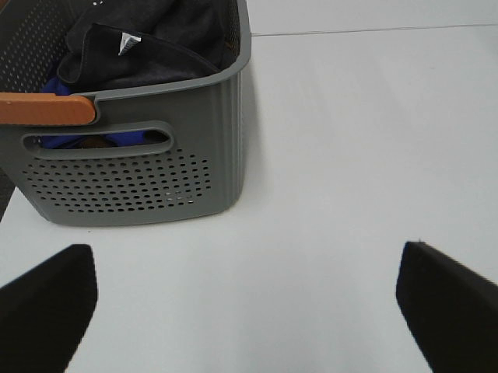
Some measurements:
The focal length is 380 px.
(1) If someone blew on the dark charcoal towel at (149,43) from the side facing the middle of the photo, which way would it drift in the image, right or left?
Solution: left
(2) Does the grey perforated basket at (133,183) appear somewhere other than left of the photo's centre?
Solution: no
(3) Want the grey perforated basket at (133,183) closer to the image centre? Push it from which side, right or left?
Solution: left
(4) Scanning the photo from its right edge to its left, does the centre come before or after the dark charcoal towel at (149,43)?
Solution: before
